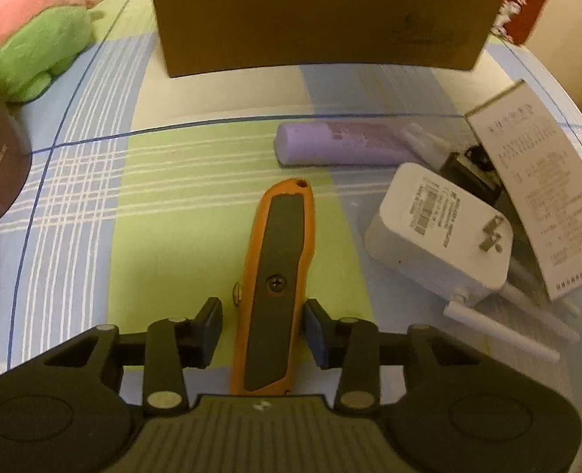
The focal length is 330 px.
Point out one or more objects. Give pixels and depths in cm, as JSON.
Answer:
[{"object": "checked tablecloth", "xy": [165, 219], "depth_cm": 19.3}]

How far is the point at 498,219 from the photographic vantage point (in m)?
0.161

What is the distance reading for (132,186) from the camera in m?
0.203

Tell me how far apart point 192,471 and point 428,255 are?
15.1cm

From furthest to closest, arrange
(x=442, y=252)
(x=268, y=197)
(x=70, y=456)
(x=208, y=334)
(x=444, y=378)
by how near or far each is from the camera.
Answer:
(x=268, y=197) → (x=442, y=252) → (x=208, y=334) → (x=444, y=378) → (x=70, y=456)

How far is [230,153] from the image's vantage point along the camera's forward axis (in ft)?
0.728

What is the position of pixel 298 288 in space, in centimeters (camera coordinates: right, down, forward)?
(0.4, 2.4, 15.2)

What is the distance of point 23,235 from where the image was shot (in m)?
0.175

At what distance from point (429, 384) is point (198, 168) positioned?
19.4cm

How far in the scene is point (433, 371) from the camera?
0.070 m

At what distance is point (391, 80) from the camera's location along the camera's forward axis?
0.283 metres

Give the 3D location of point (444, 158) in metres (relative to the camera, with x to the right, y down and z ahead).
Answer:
(0.112, -0.055, 0.216)

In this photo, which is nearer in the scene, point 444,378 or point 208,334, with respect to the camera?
point 444,378

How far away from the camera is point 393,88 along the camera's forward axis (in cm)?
27.6

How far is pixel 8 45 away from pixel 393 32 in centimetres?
35.3

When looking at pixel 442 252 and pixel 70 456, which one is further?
pixel 442 252

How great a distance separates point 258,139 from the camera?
0.230 meters

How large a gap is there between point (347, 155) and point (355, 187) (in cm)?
2.2
